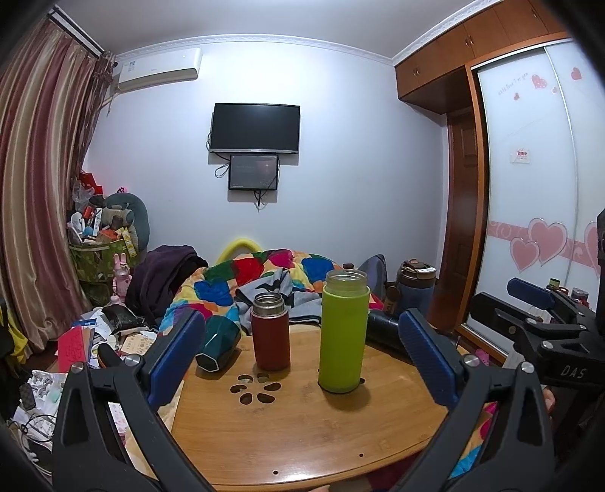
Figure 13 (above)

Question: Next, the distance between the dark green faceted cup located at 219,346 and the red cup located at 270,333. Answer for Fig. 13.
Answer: about 0.3 feet

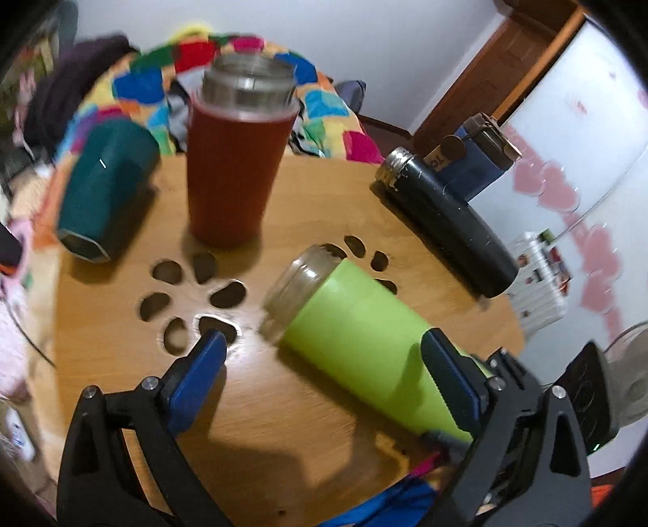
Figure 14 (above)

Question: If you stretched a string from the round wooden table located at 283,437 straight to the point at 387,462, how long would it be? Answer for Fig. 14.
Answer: about 0.3 feet

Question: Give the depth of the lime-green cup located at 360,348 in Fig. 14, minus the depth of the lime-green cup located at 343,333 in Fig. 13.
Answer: -0.5 feet

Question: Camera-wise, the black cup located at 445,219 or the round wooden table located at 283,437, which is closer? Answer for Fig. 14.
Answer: the round wooden table

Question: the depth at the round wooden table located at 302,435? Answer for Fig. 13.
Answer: about 0.7 feet

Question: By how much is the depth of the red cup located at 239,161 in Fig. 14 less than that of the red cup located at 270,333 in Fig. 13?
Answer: 0.7 feet

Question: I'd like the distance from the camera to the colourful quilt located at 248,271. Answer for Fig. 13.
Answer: about 3.2 feet

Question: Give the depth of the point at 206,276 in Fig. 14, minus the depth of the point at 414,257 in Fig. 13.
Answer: -7.4 feet

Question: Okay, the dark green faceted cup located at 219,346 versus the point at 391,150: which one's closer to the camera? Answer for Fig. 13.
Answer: the dark green faceted cup located at 219,346

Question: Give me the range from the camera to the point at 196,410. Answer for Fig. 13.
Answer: about 0.8 feet

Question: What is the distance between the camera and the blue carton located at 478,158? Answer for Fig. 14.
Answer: about 0.8 feet

